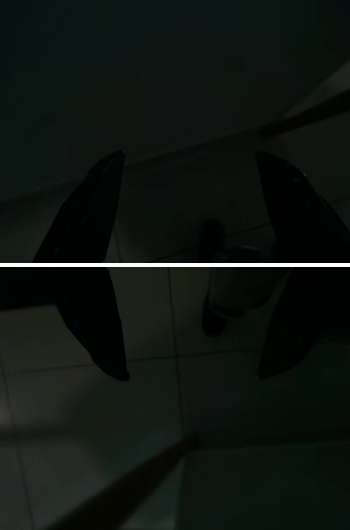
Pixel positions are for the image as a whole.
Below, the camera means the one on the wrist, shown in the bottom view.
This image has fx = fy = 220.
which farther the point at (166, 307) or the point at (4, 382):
The point at (4, 382).
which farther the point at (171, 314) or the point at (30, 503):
The point at (30, 503).
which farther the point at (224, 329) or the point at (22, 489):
The point at (22, 489).
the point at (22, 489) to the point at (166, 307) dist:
81.2 centimetres.
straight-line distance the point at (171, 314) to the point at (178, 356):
12.0 centimetres.
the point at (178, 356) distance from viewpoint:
63.7 centimetres.
